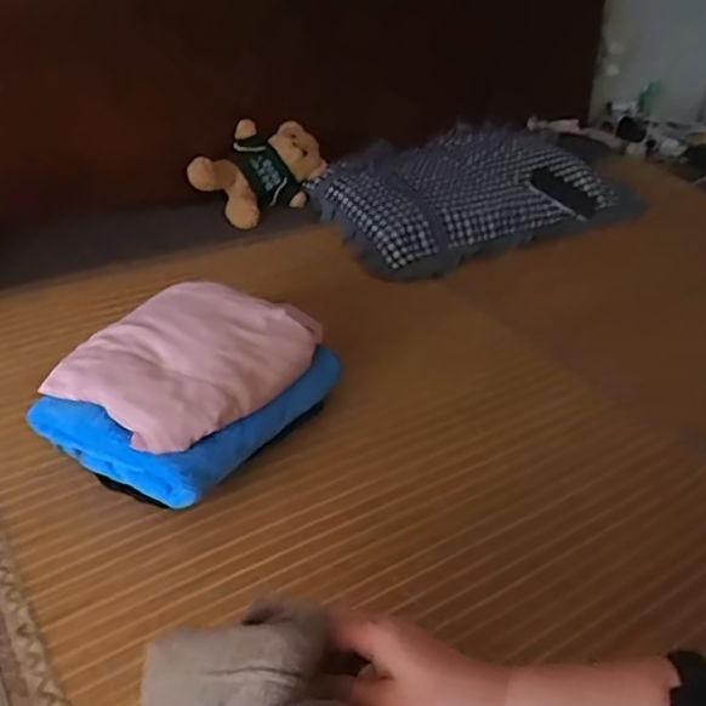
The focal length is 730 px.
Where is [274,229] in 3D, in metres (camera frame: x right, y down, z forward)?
(-0.149, -0.235, 1.387)

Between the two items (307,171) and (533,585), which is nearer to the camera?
(533,585)

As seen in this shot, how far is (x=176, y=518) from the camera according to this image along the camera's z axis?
837mm

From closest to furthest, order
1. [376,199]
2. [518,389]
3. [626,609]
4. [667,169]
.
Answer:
[626,609], [518,389], [376,199], [667,169]

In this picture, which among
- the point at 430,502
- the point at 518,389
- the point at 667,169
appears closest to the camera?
the point at 430,502

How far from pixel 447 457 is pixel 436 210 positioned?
1.828 feet

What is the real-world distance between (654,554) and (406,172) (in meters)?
0.852

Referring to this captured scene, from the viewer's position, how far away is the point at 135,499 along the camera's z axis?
86.3 centimetres

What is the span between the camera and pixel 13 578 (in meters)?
0.774

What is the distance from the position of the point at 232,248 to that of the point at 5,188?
0.516m

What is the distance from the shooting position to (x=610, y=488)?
2.938 feet

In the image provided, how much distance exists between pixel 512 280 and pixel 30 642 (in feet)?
3.173

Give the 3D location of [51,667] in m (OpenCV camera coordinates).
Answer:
(-0.287, 0.299, 0.692)

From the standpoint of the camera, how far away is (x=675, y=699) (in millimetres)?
417

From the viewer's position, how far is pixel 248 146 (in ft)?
4.696

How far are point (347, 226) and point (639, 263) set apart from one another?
1.945 feet

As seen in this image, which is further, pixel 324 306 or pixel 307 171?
pixel 307 171

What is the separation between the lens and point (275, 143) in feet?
4.851

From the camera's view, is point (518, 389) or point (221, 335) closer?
point (221, 335)

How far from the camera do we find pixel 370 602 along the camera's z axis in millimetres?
764

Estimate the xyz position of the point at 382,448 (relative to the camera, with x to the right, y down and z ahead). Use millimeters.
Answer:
(38, 123, 941)

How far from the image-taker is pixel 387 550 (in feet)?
2.693

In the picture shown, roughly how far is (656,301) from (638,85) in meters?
0.506
